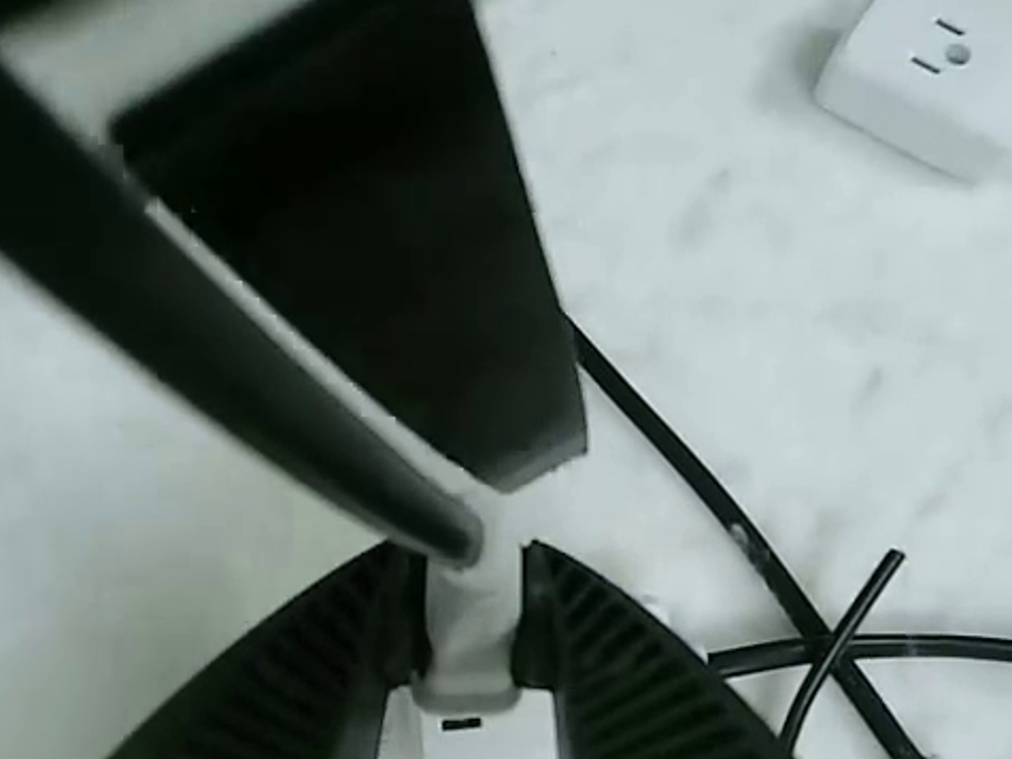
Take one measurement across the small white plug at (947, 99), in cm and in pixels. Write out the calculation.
Real span ~ 3.6 cm
Opposite edges: (916, 156), (992, 19)
Span in pixels = sqrt((992 - 916)**2 + (156 - 19)**2) = 157 px
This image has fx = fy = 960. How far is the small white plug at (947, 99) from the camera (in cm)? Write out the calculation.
Depth = focal length * real span / span in pixels = 960 * 3.6 / 157 = 22.0 cm
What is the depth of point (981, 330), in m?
0.22
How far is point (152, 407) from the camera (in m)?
0.21
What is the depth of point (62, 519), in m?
0.20
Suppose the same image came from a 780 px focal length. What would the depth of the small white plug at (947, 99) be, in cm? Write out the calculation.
Depth = focal length * real span / span in pixels = 780 * 3.6 / 157 = 17.9 cm
